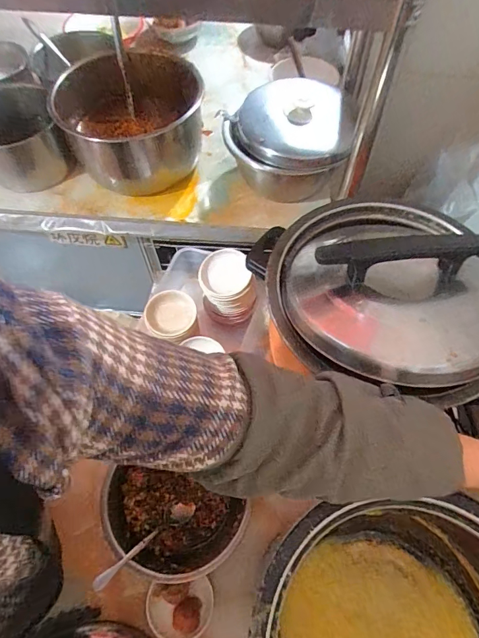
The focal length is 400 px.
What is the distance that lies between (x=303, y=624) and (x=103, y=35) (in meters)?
1.180

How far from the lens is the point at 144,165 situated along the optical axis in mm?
835

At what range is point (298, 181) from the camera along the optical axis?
30.74 inches

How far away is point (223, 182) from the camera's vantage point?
81.6 centimetres

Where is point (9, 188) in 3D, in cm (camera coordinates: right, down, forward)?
(-50.9, -29.0, 88.1)

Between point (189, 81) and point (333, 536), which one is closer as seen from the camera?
point (333, 536)

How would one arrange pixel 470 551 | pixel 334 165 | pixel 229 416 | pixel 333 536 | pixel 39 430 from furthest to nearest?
pixel 334 165, pixel 333 536, pixel 470 551, pixel 229 416, pixel 39 430

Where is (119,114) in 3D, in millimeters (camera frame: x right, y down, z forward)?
(-274, -468, 909)

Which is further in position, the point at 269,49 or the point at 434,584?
the point at 269,49

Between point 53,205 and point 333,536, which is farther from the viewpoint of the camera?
point 53,205

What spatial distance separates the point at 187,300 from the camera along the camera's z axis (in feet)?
2.320

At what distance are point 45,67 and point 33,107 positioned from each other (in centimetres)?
12.3

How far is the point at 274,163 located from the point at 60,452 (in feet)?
2.236

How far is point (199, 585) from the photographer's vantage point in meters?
0.568

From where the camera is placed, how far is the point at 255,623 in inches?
13.93

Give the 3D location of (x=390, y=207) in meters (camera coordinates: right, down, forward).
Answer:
(0.237, -0.174, 0.624)

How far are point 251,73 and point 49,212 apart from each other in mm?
828

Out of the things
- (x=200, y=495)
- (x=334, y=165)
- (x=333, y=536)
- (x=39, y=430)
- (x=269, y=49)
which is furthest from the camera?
(x=269, y=49)

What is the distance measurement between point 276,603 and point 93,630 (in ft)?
1.082

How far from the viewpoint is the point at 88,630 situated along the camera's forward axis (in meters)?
0.535

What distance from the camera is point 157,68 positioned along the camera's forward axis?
2.859 feet

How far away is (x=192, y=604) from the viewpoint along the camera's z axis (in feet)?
1.824

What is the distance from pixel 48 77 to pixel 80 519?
90.9 cm
